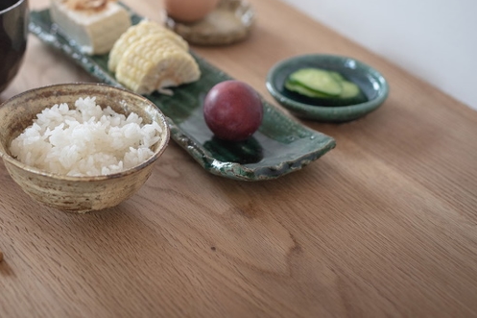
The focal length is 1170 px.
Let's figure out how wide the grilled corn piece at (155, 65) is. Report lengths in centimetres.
4.2

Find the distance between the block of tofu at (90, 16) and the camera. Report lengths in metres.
0.908

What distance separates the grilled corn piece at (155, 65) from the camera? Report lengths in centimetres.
84.4

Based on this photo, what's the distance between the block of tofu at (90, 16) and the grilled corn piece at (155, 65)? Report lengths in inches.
3.5

